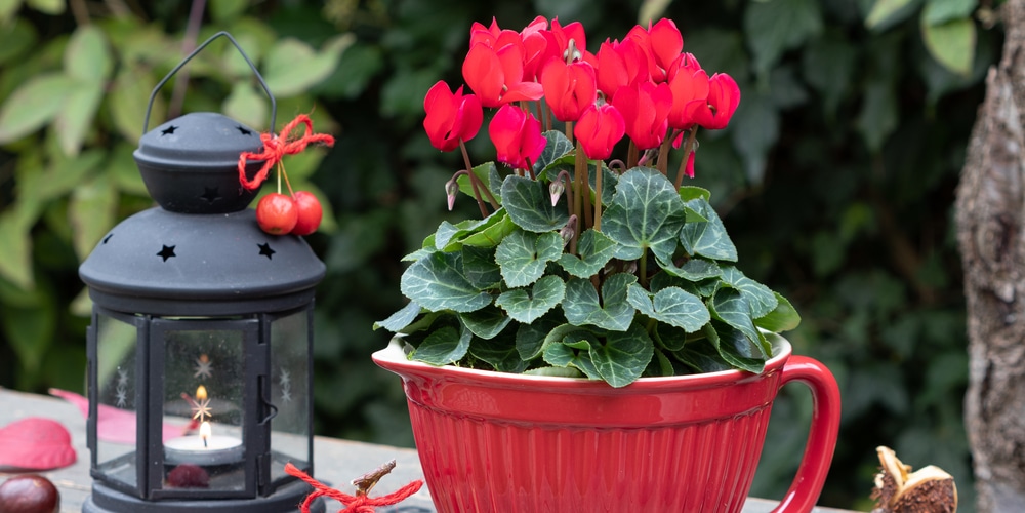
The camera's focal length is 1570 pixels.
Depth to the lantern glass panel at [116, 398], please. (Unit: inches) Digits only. 30
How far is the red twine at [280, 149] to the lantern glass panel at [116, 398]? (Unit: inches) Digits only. 6
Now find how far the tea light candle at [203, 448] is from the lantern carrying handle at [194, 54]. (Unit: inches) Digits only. 7
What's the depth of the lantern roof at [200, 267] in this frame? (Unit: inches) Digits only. 28
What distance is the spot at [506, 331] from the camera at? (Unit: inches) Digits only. 27
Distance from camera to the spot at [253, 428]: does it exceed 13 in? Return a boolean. true
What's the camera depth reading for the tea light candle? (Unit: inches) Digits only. 30
